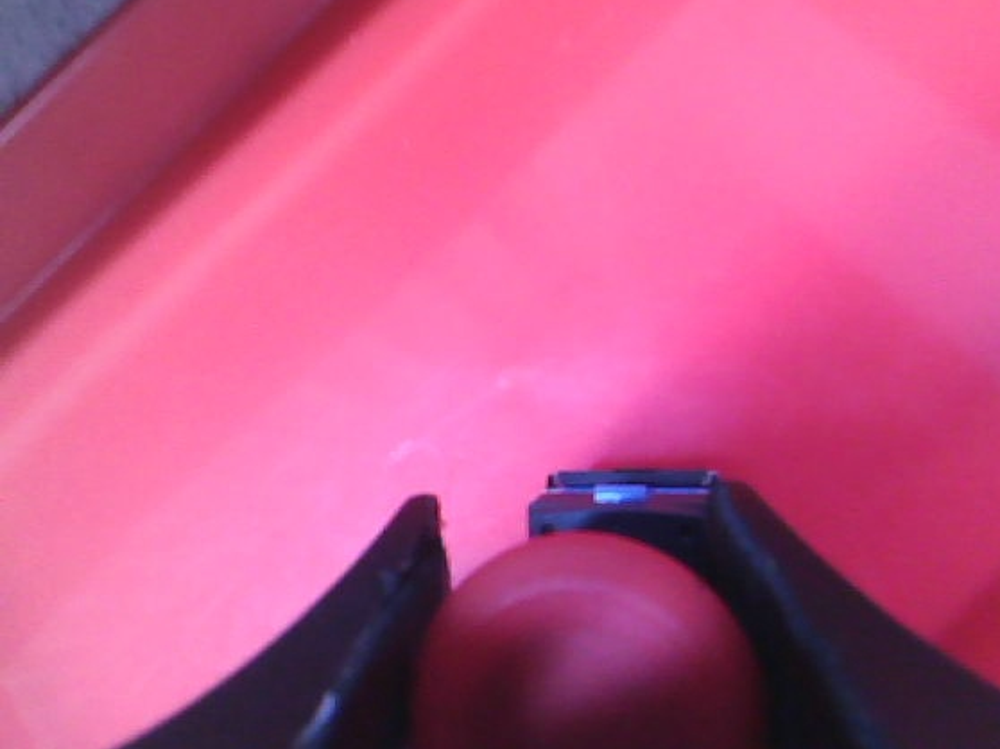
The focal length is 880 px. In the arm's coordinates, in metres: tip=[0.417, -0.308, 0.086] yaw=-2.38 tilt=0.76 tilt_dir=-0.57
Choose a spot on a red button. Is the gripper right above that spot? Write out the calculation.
Red button: pixel (601, 653)
Spot straight below the gripper: (590, 558)
Offset right in the image ~ 0.007 m
Offset up in the image ~ -0.011 m
Image right, in the arm's axes = (cos(yaw), sin(yaw)) = (cos(-2.38), sin(-2.38)) = (-0.724, -0.690)
Image up, in the arm's axes = (-sin(yaw), cos(yaw)) = (0.690, -0.724)
Move = offset right * image right + offset up * image up = 0.007 * (-0.724, -0.690) + (-0.011) * (0.690, -0.724) = (-0.013, 0.003) m
Goal = tip + move = (0.417, -0.308) + (-0.013, 0.003) = (0.404, -0.305) m
Length of the move = sqrt((-0.013)**2 + 0.003**2) = 0.013 m
Lined up (within 0.02 m)? 0.013 < 0.02, so yes
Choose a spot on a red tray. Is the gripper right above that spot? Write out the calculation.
Red tray: pixel (717, 176)
Spot straight below the gripper: (590, 558)
Offset right in the image ~ 0.019 m
Offset up in the image ~ 0.083 m
Image right, in the arm's axes = (cos(yaw), sin(yaw)) = (cos(-2.38), sin(-2.38)) = (-0.724, -0.690)
Image up, in the arm's axes = (-sin(yaw), cos(yaw)) = (0.690, -0.724)
Move = offset right * image right + offset up * image up = 0.019 * (-0.724, -0.690) + 0.083 * (0.690, -0.724) = (0.044, -0.073) m
Goal = tip + move = (0.417, -0.308) + (0.044, -0.073) = (0.461, -0.381) m
Length of the move = sqrt(0.044**2 + (-0.073)**2) = 0.085 m
Lined up (within 0.02 m)? 0.085 >= 0.02, so no
